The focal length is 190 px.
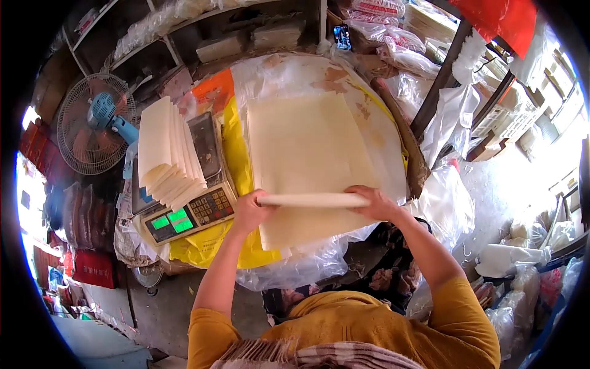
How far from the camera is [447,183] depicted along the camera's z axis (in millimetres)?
689

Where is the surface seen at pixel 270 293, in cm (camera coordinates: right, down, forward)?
(-10.4, 32.6, 47.0)

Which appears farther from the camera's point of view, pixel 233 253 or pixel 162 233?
pixel 162 233

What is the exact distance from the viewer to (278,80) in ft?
2.14

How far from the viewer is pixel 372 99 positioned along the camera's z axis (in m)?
0.64

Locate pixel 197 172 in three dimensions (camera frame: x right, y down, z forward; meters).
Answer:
(-0.248, -0.019, 0.380)

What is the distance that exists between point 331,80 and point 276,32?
0.51 m

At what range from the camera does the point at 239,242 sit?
0.36 meters

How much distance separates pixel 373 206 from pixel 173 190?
1.472 feet

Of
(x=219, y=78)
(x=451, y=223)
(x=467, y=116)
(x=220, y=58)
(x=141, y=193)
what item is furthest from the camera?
(x=220, y=58)

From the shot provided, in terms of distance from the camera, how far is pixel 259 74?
64.9 cm

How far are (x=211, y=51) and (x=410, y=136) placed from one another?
41.64 inches

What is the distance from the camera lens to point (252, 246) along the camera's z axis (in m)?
0.44

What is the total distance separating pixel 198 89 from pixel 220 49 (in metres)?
0.30

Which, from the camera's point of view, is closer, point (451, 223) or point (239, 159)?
point (239, 159)

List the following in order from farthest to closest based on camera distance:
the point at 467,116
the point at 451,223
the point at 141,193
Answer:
the point at 451,223 > the point at 141,193 > the point at 467,116

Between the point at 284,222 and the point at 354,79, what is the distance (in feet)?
2.03

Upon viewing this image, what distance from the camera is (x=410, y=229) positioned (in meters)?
0.35

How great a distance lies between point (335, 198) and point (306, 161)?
162 millimetres

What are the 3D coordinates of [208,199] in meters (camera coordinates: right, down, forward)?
(-0.247, 0.046, 0.432)

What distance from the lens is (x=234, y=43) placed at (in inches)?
30.04

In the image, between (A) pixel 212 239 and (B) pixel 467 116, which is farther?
(A) pixel 212 239

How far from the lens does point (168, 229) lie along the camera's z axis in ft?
1.38
